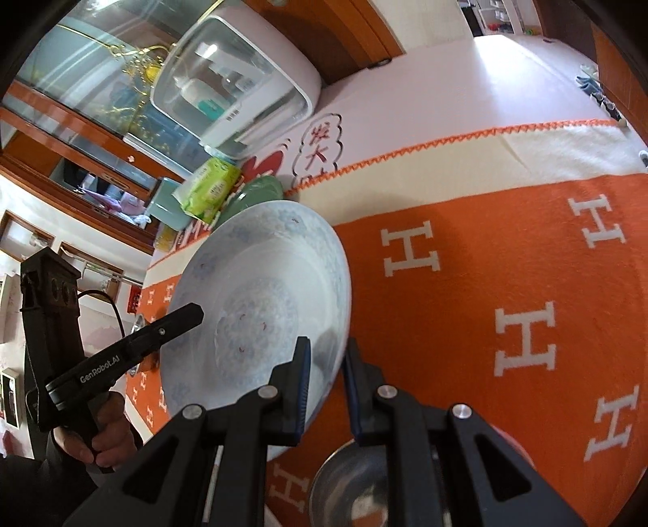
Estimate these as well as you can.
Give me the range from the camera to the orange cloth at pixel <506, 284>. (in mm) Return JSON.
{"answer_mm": 136}
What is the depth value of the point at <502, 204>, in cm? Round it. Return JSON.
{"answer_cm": 15}
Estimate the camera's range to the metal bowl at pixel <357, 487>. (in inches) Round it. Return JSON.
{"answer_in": 4}
